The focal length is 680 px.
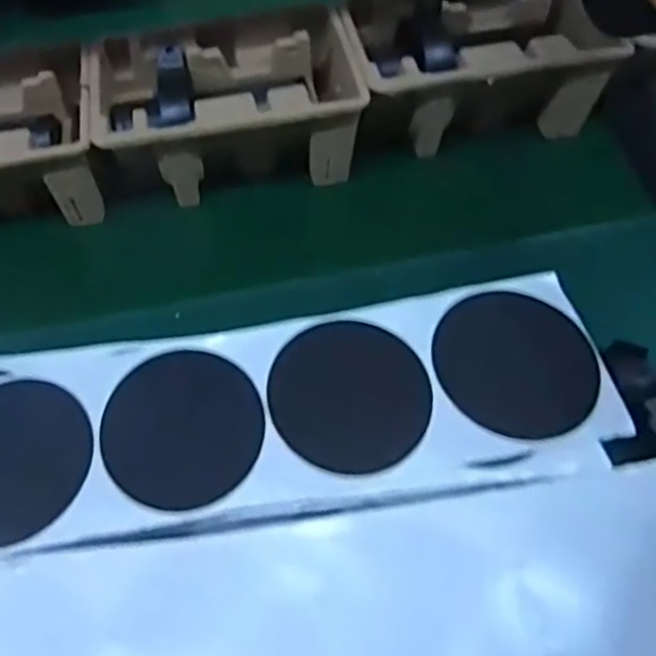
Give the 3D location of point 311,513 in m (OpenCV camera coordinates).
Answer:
(-0.012, 0.095, 0.392)

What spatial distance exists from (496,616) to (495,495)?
0.057 meters

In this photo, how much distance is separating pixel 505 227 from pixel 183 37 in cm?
37.6

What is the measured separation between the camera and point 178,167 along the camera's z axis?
1.794ft

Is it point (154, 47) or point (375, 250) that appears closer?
point (154, 47)

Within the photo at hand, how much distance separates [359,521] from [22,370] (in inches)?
8.87

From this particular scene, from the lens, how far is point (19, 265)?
0.628m

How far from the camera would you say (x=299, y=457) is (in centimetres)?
40.4

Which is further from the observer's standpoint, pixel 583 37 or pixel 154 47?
pixel 583 37

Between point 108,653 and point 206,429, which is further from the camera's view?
point 206,429

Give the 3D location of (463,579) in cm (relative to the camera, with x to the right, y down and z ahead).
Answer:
(6.5, 12.3, 38.7)

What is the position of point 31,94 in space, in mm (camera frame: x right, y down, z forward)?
(-259, -204, 538)

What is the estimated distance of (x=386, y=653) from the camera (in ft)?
1.239

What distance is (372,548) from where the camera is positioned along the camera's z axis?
390mm

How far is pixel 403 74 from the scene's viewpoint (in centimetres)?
54.4

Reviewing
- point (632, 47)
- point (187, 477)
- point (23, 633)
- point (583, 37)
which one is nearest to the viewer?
point (23, 633)

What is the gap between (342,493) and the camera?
397 mm

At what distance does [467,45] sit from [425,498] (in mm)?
374

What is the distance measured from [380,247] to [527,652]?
1.455ft

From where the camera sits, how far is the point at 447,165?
0.691 metres

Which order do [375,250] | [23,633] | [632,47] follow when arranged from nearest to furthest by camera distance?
[23,633] < [632,47] < [375,250]

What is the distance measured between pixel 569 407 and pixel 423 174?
1.091 ft

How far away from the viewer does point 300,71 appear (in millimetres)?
587
